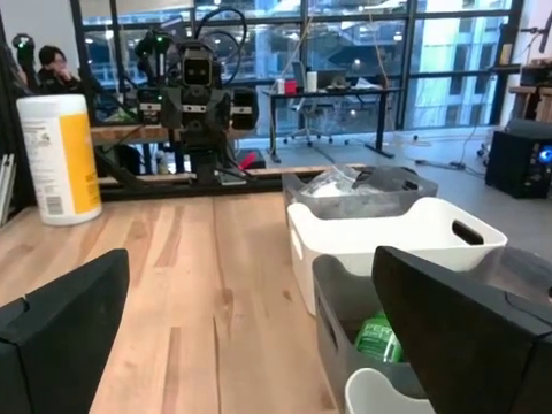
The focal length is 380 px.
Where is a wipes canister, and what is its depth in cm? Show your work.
Location: (60, 155)
Opposite edges: (50, 96), (69, 224)
Size in pixels = √((69 - 50)² + (224 - 96)²) = 129 px
Real size ≈ 21.3 cm
Distance = focal length × real size / size in pixels = 380 × 21.3 / 129 = 62.7 cm
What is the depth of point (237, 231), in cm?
59.5
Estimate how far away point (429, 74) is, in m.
4.55
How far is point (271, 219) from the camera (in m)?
0.64
